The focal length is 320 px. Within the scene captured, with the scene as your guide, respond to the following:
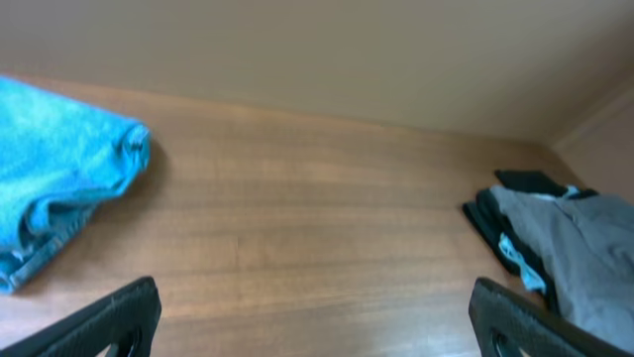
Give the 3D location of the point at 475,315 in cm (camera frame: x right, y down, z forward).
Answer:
(4.6, 4.0, 9.3)

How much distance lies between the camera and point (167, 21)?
46.1 centimetres

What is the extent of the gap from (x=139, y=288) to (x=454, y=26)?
0.636 meters

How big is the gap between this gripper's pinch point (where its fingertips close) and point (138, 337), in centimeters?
4.9

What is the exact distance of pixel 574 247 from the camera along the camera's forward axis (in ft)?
1.936

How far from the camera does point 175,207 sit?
1.383 feet

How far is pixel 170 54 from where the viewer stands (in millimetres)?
499

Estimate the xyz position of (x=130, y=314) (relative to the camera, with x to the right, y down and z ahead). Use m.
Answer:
(-0.047, 0.034, 0.080)

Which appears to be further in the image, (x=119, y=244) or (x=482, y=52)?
(x=482, y=52)

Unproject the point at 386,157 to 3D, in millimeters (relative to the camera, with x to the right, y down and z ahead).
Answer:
(138, -45, 648)

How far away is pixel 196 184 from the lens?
1.494 feet

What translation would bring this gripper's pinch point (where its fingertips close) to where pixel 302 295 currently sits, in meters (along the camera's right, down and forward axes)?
(-0.018, 0.111, 0.307)

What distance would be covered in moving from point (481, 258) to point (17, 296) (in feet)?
2.039

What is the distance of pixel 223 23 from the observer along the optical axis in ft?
1.572

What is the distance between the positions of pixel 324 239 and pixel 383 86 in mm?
346

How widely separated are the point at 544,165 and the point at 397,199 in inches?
21.98

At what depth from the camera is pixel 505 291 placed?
8.1 centimetres

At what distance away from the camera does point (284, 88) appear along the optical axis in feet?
1.957

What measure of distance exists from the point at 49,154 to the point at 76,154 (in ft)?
0.090

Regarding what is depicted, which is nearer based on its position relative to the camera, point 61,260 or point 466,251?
point 61,260

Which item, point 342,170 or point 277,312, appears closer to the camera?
point 277,312

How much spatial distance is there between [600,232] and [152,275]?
0.850m

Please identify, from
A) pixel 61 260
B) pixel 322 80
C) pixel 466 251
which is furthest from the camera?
pixel 322 80

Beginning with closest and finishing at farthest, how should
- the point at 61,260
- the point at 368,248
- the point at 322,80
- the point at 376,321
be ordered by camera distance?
1. the point at 61,260
2. the point at 376,321
3. the point at 368,248
4. the point at 322,80

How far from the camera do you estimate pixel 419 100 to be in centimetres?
69.4

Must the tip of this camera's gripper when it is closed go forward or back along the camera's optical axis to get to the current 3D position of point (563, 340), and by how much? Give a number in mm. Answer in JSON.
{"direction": "back", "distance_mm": 34}

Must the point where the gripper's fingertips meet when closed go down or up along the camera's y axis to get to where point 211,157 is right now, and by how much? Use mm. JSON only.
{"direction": "up", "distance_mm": 68}
